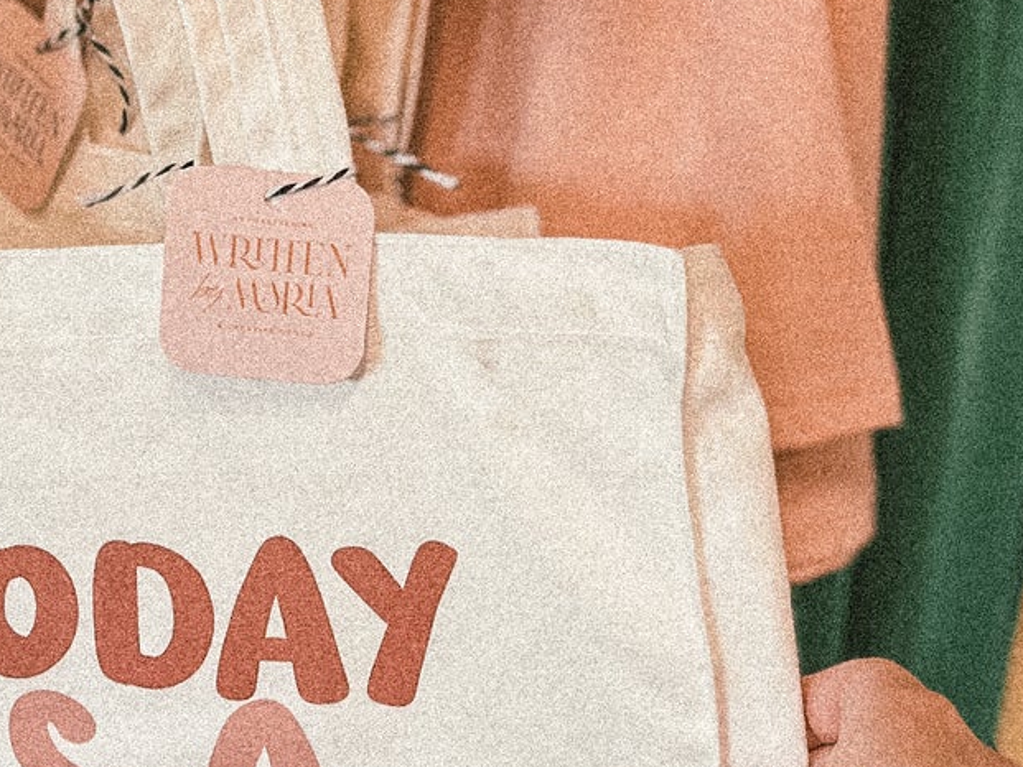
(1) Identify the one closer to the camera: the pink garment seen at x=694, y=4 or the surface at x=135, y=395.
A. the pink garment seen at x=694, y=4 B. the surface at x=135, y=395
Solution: B.
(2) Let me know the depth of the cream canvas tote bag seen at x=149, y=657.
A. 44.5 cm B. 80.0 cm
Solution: B.
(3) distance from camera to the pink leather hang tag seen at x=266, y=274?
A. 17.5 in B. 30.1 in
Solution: B.
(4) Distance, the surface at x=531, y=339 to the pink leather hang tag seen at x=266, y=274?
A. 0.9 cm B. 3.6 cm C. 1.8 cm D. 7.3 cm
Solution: D.
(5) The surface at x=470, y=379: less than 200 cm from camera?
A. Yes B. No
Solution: A.
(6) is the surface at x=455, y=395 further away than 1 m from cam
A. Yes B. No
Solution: B.
